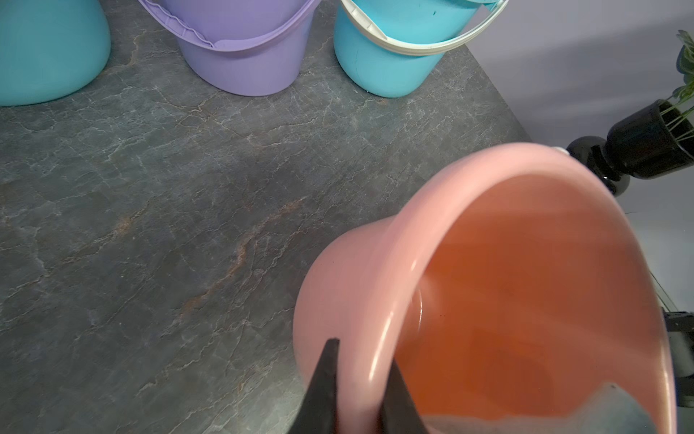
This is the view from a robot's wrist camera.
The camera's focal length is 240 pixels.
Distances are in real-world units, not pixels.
Going straight from the spot at pixel 87,346 to the spot at pixel 531,14 covers 803 mm.
Going straight from the spot at pixel 285,178 to the spot at pixel 344,400 covers 274 mm.
Going straight from the spot at pixel 189,369 to the spot at pixel 98,29 covers 340 mm.
The range from the camera to the spot at pixel 87,346 is 206 mm.
